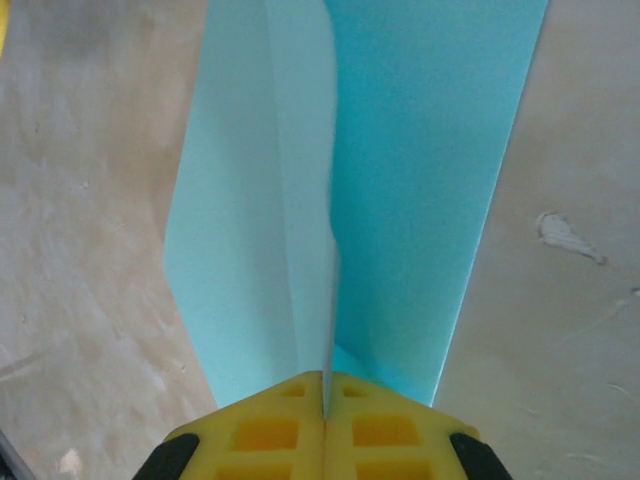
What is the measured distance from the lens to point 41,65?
0.627 ft

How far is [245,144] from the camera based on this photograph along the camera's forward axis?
11.6 cm

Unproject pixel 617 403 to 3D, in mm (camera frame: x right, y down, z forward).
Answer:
(53, 28, 69)

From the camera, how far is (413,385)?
0.091 meters

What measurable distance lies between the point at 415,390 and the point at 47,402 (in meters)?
0.214

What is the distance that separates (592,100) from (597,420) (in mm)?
58

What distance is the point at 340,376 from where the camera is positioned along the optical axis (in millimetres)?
86

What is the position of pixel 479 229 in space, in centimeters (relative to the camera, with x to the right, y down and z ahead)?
(3.3, -0.3, 8.1)

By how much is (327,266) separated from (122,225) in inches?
3.92

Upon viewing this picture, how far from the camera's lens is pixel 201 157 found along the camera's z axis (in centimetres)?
12.8

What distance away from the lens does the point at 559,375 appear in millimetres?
74

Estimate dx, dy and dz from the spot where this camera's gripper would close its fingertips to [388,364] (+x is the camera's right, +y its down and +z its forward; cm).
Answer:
(1.6, -0.6, 0.1)

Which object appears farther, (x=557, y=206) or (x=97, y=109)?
(x=97, y=109)

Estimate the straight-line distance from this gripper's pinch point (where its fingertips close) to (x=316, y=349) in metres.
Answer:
0.015

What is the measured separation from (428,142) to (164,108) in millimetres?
97

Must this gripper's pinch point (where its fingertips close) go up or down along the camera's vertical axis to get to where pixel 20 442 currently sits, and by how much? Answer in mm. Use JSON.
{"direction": "down", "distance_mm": 85}

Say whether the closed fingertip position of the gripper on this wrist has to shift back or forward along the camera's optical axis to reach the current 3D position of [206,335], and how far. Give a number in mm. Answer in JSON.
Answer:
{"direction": "forward", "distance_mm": 39}

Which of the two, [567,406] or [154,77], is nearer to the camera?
[567,406]

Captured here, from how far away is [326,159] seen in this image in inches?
3.96

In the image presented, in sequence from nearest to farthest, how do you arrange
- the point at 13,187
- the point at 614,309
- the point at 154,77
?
the point at 614,309, the point at 154,77, the point at 13,187

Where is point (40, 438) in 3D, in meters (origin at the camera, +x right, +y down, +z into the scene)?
(-0.157, 0.109, 0.219)

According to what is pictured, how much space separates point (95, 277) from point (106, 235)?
22 millimetres

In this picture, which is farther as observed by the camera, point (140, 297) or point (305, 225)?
point (140, 297)

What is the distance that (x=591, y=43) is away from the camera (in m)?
0.068

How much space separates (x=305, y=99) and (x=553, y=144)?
60 mm

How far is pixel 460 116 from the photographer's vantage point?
0.081m

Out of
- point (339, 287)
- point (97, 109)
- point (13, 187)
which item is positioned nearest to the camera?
point (339, 287)
